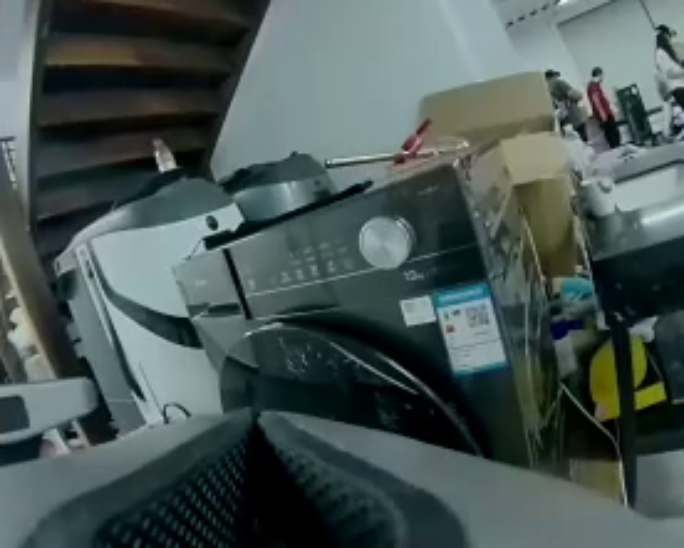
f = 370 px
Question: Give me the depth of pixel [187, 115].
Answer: 2075 mm, roughly.

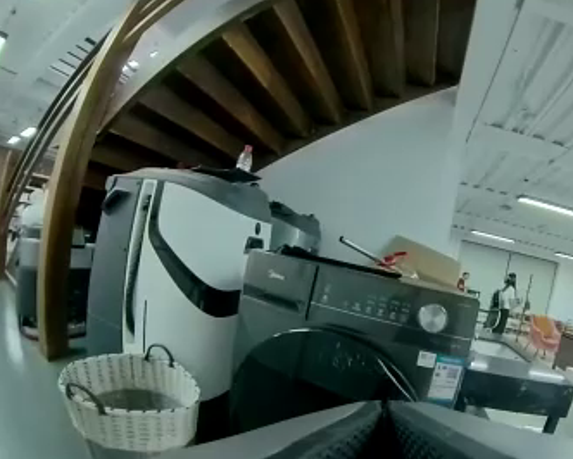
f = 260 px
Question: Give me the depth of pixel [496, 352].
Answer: 1027 mm, roughly.

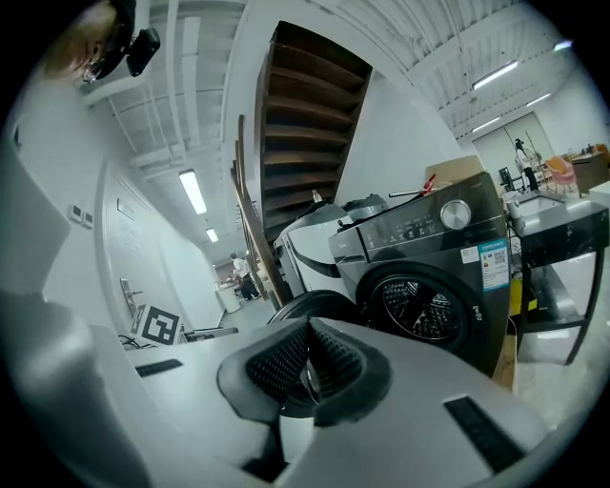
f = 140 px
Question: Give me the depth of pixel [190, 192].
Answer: 1787 mm, roughly.

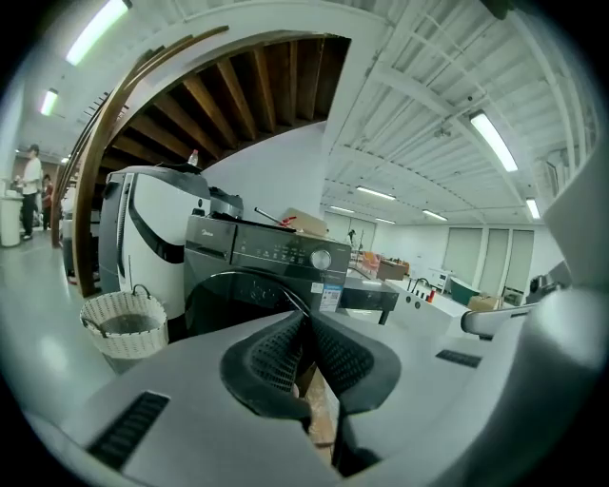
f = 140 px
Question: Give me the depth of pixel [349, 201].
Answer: 6427 mm, roughly.

